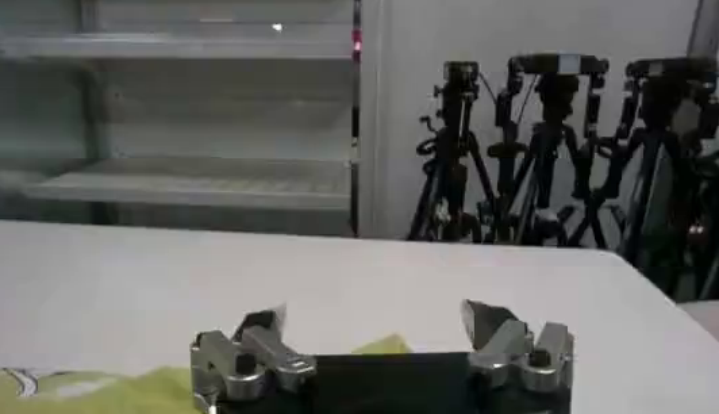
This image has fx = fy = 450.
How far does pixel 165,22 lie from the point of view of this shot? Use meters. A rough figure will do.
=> Close to 1.45 meters.
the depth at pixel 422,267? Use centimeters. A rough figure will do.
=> I'd estimate 57 centimeters.
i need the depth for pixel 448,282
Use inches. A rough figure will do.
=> Somewhere near 21 inches.
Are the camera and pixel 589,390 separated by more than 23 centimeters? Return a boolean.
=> true
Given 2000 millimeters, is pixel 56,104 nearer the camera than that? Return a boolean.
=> true
